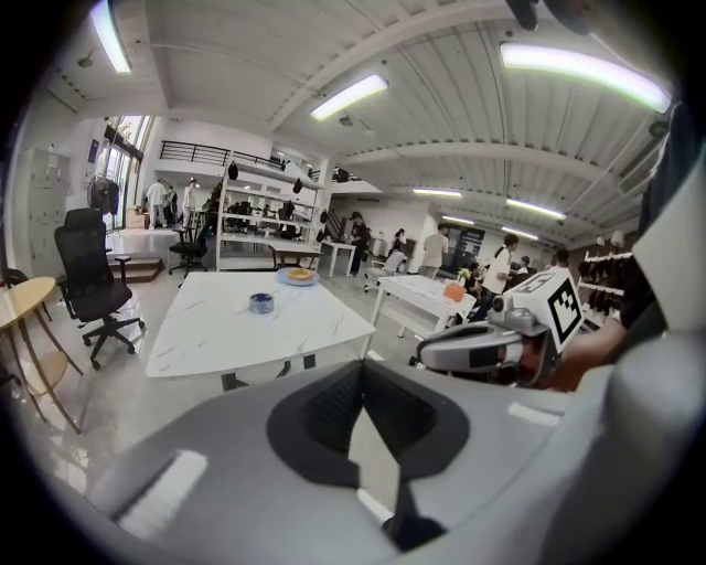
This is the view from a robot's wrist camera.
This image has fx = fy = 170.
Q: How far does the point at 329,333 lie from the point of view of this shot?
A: It's about 539 mm away.
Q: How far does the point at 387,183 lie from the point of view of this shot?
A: It's about 4836 mm away.
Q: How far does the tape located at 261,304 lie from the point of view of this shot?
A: It's about 537 mm away.
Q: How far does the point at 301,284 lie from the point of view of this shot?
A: It's about 852 mm away.
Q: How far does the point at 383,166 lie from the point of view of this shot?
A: It's about 3678 mm away.
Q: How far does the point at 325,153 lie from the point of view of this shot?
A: It's about 3203 mm away.
